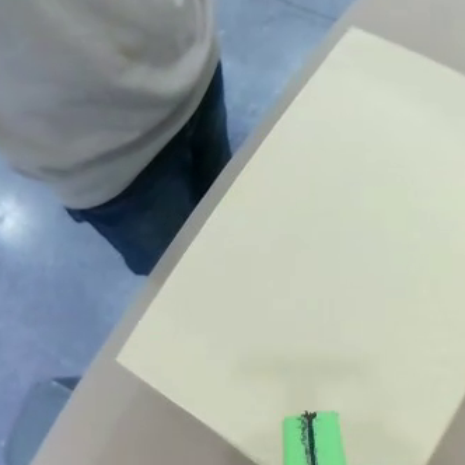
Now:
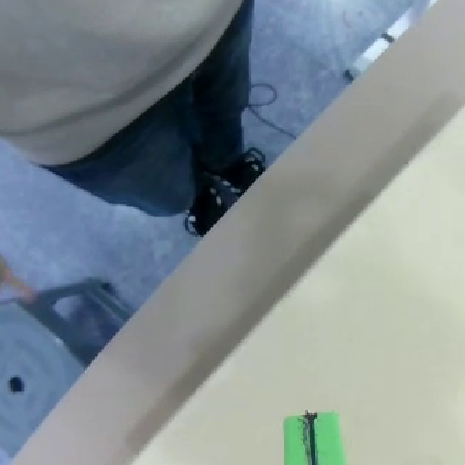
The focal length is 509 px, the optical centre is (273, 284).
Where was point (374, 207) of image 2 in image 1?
[283, 117]
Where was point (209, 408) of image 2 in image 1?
[204, 245]
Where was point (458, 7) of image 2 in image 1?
[341, 34]
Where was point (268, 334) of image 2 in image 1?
[233, 194]
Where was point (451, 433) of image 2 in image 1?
[364, 230]
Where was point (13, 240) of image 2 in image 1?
[42, 354]
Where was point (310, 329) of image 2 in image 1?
[258, 186]
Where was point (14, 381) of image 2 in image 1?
hidden
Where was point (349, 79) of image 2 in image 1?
hidden
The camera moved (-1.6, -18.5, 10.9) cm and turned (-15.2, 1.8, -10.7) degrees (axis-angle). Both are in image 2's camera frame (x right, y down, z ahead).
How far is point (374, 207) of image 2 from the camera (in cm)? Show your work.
Same point in image 1: (283, 117)
Lens distortion: too large to triangulate
Estimated depth ≈ 22.1 cm
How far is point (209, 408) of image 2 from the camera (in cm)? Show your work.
Same point in image 1: (204, 245)
Lens distortion: small
Corrected for the turn = (204, 245) rotated by (15.2, -1.8, 10.7) degrees = (205, 88)
Parallax in y = 88 - 408 = -320 px
Pixels from centre = 88 - 284 = -196 px
Depth = (focal length × move down - pixels from centre × move ahead) / parallax = (509 × (-18.5) - (-196) × 10.9) / (-320) = (-9416.5 - (-2136.4)) / (-320) = -7280.1 / (-320) = 22.8 cm
